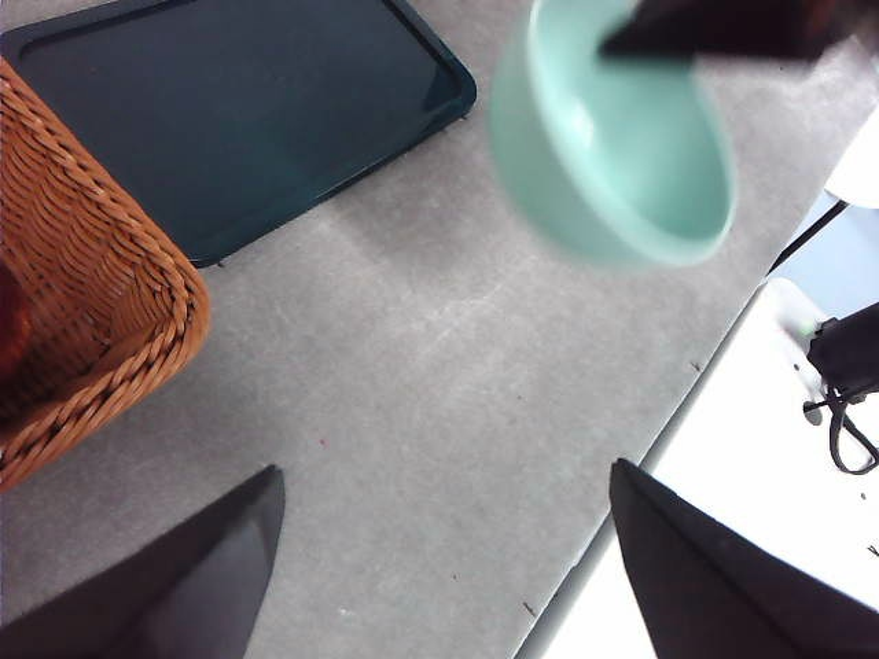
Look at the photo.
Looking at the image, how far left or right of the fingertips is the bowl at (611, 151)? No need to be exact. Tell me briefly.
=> 0.08 m to the right, roughly.
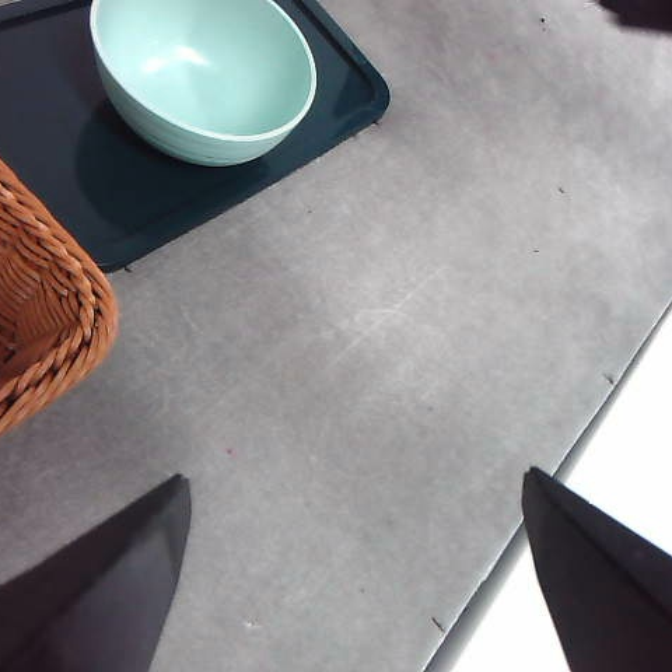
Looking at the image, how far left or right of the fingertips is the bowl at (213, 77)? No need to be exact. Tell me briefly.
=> 0.09 m to the left, roughly.
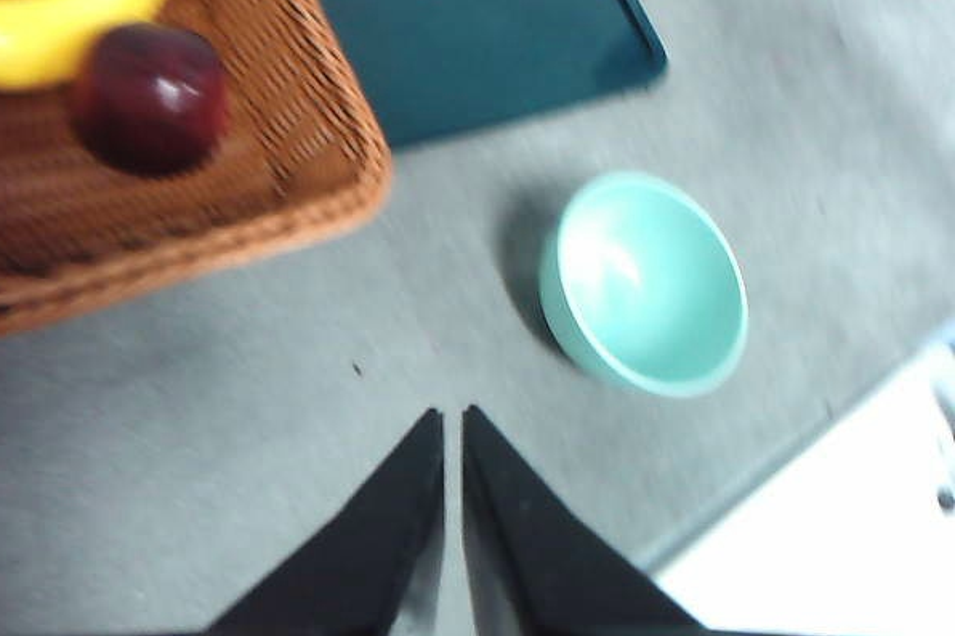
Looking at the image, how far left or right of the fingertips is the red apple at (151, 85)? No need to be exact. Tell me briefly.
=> 0.12 m to the left, roughly.
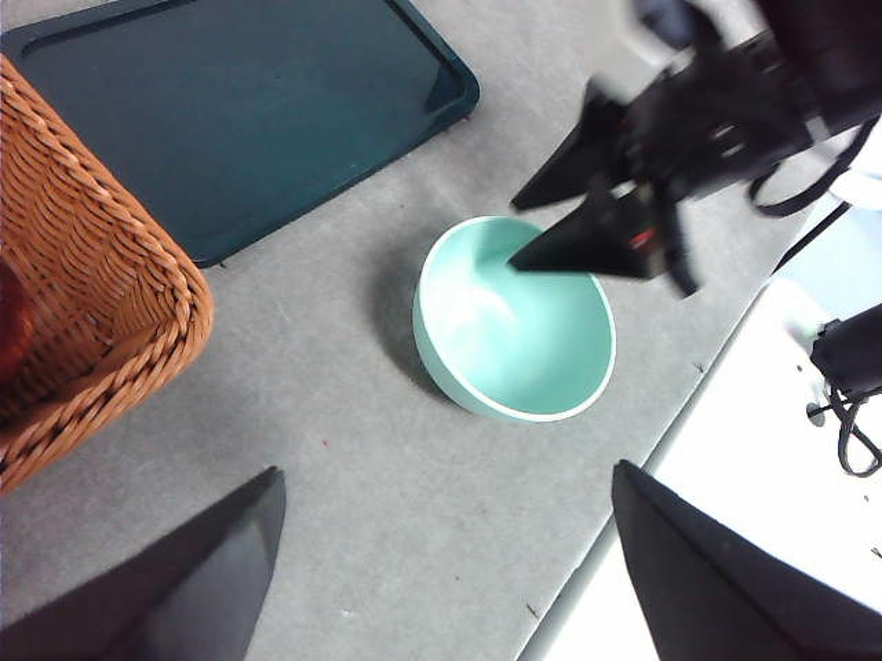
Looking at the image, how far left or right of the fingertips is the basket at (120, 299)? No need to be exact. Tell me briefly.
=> 0.15 m to the left, roughly.
